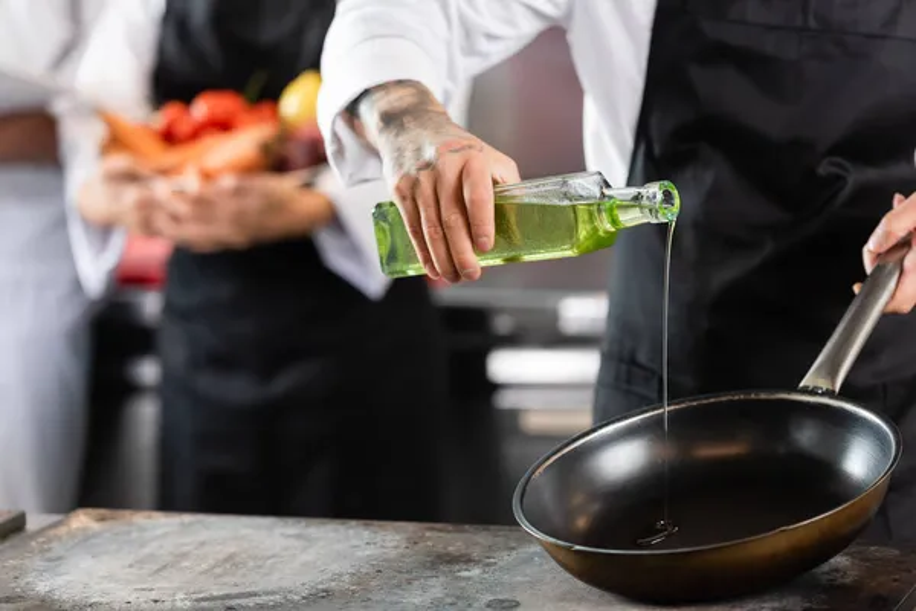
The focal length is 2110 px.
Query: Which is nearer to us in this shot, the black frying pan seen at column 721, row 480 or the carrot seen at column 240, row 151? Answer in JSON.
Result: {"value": "black frying pan"}
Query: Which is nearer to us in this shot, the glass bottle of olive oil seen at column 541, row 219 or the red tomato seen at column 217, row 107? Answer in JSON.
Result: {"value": "glass bottle of olive oil"}
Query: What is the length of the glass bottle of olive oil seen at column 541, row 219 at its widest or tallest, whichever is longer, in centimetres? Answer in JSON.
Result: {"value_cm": 22.5}
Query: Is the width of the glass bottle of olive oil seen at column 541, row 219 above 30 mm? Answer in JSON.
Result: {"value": true}
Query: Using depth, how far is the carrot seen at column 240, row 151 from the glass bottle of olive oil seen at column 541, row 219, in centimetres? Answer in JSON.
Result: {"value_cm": 87.6}
